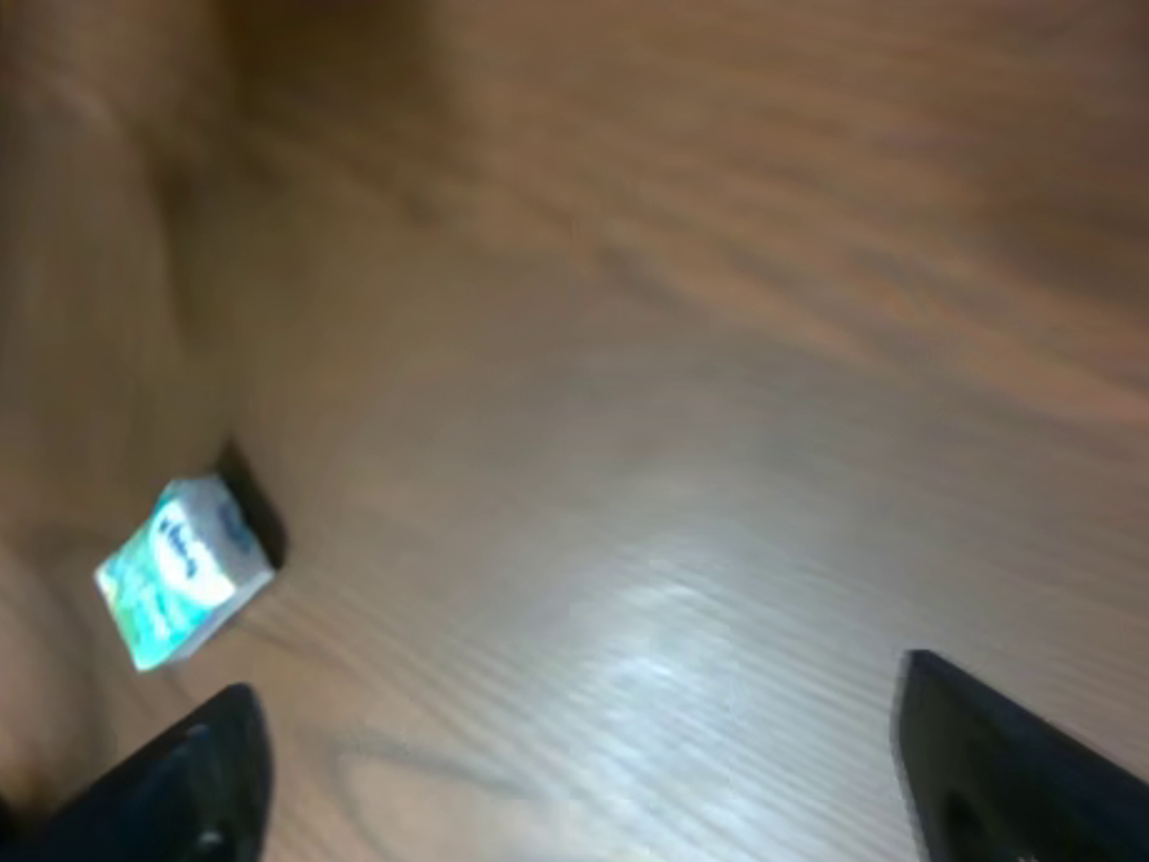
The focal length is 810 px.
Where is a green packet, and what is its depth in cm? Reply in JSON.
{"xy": [188, 570], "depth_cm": 32.0}
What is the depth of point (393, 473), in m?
0.308
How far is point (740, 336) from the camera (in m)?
0.244
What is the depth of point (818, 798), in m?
0.245
